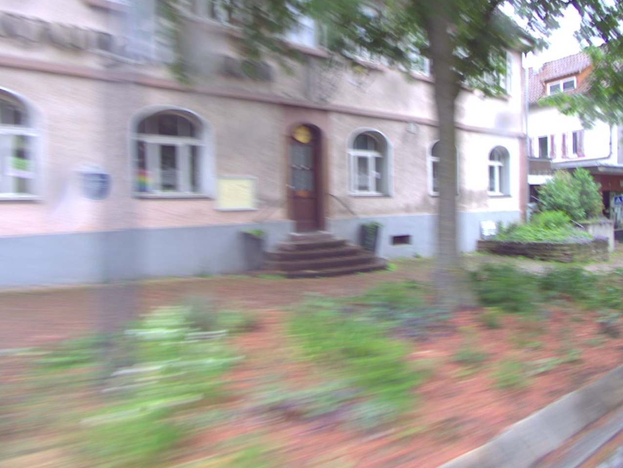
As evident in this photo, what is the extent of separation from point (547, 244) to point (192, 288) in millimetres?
10853

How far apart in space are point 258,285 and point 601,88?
6338 millimetres

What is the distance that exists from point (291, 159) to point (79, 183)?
4.81m

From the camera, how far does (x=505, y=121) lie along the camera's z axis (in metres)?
17.0

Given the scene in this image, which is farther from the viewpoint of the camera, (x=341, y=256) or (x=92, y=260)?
(x=341, y=256)

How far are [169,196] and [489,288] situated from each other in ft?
20.1

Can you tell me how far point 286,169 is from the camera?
1114 centimetres

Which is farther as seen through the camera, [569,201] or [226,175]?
[569,201]

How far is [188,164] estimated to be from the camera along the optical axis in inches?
389

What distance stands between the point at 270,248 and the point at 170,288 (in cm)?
305

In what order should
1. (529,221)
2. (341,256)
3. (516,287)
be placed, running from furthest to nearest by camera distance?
(529,221) > (341,256) > (516,287)

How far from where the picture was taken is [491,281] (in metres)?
5.87

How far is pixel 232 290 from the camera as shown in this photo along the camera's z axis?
810cm

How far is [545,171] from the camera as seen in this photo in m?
20.4

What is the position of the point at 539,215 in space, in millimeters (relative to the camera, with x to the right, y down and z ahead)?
(8018, -635, 17223)

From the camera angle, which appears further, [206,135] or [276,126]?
[276,126]

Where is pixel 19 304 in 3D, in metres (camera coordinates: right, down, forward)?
(-3.90, 0.91, 6.50)

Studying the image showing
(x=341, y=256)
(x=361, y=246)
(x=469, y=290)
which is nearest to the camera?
(x=469, y=290)

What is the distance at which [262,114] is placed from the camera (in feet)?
35.0

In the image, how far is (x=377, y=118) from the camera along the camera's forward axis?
12935mm

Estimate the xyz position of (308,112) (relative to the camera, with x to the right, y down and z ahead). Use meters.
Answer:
(-0.07, -2.77, 11.47)

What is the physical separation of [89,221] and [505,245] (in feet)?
39.7

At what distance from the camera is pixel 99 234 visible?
27.9ft
